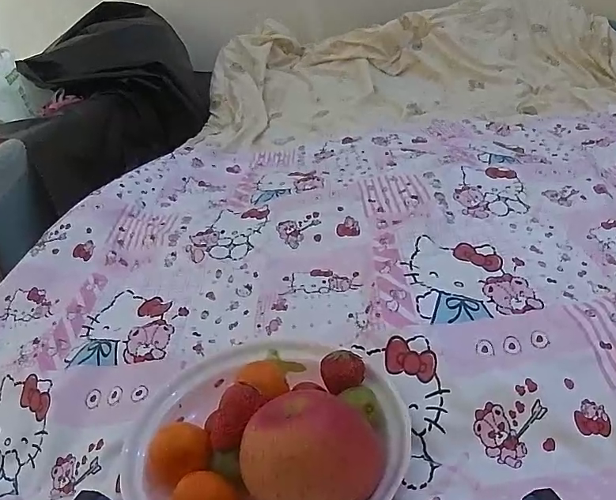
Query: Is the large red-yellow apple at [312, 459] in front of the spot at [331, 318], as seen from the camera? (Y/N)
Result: Y
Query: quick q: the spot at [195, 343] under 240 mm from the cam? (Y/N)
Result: N
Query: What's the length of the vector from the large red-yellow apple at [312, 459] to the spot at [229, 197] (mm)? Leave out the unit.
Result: 533
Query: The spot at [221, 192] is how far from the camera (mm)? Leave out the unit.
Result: 749
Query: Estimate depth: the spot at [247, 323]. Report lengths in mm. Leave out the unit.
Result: 430
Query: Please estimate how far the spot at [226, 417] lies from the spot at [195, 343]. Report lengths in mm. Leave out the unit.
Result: 131
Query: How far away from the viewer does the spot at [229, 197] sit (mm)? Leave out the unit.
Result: 722
